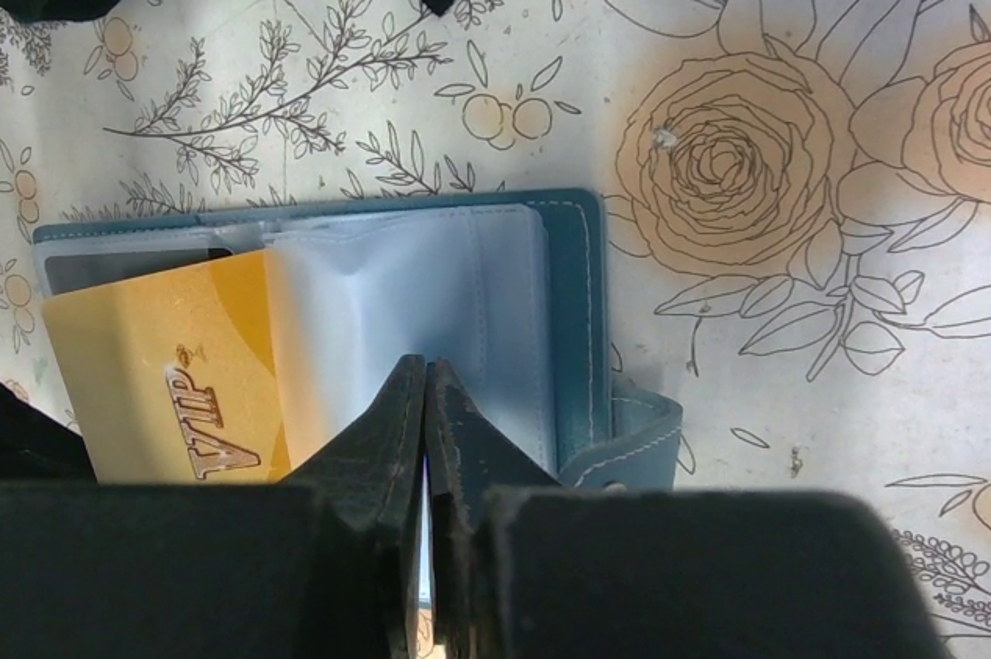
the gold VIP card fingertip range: 6 cm
